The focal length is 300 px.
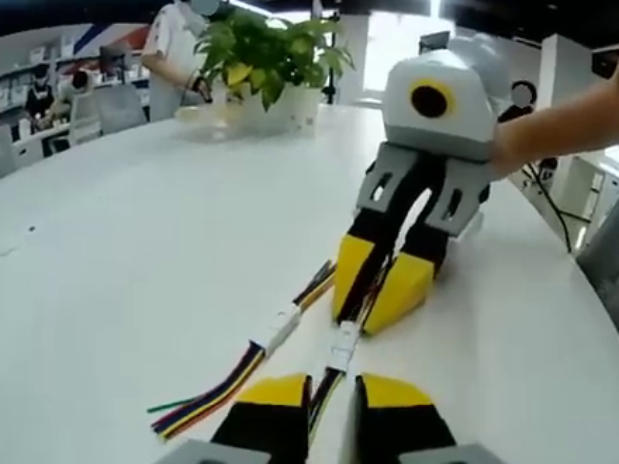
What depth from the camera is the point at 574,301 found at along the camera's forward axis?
6.68 inches

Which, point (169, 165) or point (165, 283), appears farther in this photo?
point (169, 165)

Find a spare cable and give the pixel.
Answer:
(242, 373)

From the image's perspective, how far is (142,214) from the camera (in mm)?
286

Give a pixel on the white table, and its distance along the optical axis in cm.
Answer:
(100,267), 19.7 cm

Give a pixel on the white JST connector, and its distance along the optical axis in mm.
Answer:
(342, 346), 148 mm

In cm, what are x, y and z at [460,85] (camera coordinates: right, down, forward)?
(8.4, -8.5, 13.9)

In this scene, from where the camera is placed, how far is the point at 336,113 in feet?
4.04

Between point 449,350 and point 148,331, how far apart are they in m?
0.17

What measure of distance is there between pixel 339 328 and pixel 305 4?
6.13 meters

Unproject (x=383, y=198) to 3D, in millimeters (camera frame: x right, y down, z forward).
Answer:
(46, -21, 183)

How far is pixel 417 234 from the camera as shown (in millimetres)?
160

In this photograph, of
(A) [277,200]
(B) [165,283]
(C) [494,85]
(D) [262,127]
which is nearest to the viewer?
(C) [494,85]

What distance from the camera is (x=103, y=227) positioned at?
25.8 cm

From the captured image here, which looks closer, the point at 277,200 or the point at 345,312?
the point at 345,312

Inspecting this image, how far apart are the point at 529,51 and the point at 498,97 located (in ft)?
19.32

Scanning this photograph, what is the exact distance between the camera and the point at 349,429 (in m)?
0.11

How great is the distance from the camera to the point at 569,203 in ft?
8.60

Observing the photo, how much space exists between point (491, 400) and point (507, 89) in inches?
7.18

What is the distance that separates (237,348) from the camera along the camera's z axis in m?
0.15
